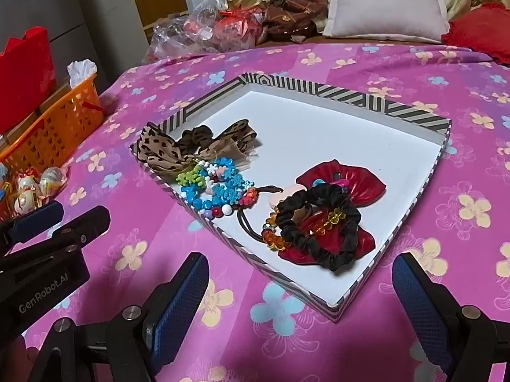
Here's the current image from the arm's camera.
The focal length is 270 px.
I'm curious how wide the black scrunchie is.
=> ~52 mm.
How far is the black scrunchie at <329, 197> located from the leopard-print bow at <165, 155>?
=> ~182 mm.
Can you tell how far the leopard-print bow is from the camera?
=> ~268 mm.
